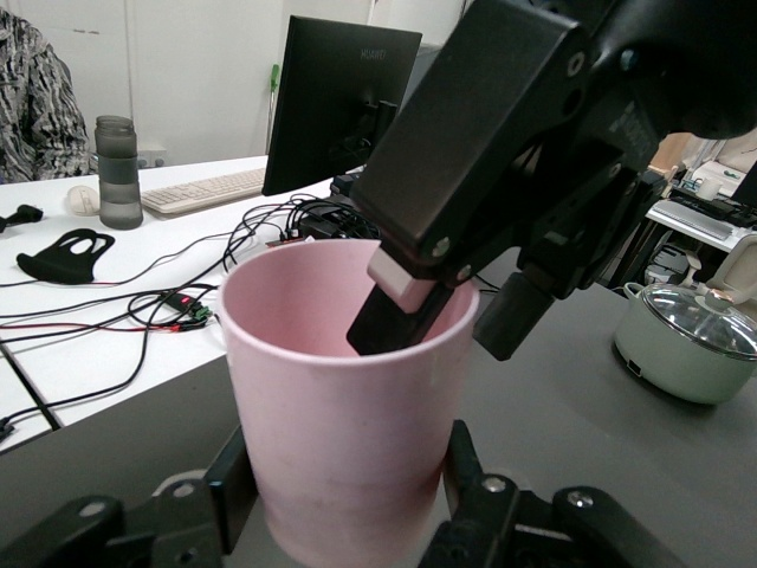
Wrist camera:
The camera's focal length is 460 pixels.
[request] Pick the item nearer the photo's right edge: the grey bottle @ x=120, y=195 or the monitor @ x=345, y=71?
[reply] the monitor
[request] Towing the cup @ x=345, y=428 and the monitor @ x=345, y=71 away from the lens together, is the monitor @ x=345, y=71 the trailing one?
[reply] no
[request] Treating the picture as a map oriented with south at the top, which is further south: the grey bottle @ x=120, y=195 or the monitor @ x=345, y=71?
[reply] the monitor
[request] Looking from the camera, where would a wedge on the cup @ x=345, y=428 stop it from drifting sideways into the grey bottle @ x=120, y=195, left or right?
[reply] left
